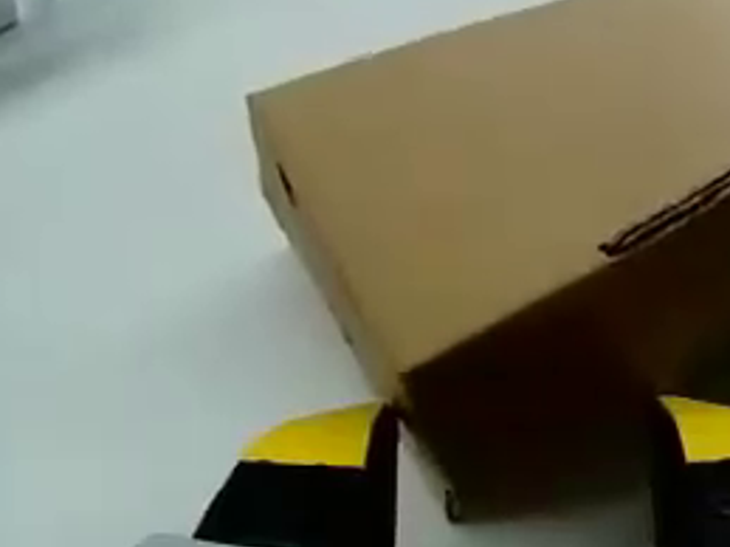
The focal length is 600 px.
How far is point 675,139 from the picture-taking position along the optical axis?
121 millimetres

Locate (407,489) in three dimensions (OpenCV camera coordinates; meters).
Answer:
(0.012, 0.086, 0.227)

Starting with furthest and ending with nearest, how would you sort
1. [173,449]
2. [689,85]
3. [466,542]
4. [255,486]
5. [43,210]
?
1. [43,210]
2. [173,449]
3. [466,542]
4. [689,85]
5. [255,486]

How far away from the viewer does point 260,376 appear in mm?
259

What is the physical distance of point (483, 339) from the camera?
0.332ft

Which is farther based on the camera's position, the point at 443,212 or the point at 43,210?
the point at 43,210

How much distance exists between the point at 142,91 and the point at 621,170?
0.335 metres

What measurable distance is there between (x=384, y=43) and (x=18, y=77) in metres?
0.293

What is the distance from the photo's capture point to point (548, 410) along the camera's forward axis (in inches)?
4.33

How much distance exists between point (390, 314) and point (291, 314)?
0.168 m

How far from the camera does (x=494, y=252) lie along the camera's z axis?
0.365ft

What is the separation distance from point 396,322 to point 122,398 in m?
0.200

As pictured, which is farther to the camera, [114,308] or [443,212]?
[114,308]

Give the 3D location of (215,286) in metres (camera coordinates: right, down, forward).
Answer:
(-0.073, 0.008, 0.284)

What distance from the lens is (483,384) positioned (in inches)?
4.14

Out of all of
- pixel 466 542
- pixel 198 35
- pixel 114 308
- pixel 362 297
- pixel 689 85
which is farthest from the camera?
pixel 198 35

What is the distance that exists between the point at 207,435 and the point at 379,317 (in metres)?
0.168

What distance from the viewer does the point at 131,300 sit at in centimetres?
28.5

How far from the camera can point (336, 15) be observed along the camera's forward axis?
388 millimetres

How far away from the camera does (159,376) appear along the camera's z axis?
0.263 meters

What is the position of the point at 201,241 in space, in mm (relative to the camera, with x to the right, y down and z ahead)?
(-84, -13, 299)

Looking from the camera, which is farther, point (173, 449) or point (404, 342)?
point (173, 449)

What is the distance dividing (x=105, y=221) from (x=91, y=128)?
0.268 feet
